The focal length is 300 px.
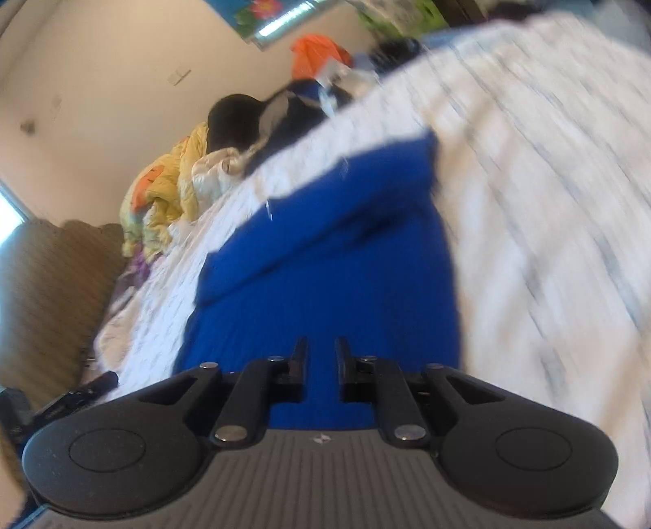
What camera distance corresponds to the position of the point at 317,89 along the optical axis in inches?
42.53

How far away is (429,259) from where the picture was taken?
237 millimetres

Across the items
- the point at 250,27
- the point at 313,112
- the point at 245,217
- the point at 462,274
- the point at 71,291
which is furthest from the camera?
the point at 250,27

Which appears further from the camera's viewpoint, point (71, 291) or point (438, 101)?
point (71, 291)

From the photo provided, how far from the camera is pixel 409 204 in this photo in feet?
0.934

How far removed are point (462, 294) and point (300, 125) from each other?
0.765 meters

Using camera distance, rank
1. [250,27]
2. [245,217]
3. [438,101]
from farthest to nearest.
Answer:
[250,27] > [245,217] > [438,101]

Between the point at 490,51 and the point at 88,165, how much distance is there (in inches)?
106.32

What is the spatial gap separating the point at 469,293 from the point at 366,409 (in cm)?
11.0

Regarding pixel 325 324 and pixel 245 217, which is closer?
pixel 325 324

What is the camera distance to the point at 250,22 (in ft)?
5.440

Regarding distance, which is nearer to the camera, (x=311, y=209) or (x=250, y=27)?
(x=311, y=209)

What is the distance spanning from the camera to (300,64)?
1312 millimetres

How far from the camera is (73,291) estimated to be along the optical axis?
4.116 feet

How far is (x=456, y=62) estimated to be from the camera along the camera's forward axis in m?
0.468

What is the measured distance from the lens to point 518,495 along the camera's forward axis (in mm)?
33

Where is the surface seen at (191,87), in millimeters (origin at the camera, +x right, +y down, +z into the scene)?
(-985, -1394, 1831)

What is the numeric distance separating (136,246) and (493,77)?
1.334 meters

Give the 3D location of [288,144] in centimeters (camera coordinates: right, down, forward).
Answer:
(-9.4, -36.2, 80.9)

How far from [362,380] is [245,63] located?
8.013ft

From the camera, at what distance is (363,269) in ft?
0.929

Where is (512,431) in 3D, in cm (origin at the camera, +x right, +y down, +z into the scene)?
(4.1, 3.4, 4.9)

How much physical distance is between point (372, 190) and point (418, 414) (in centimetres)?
30.6
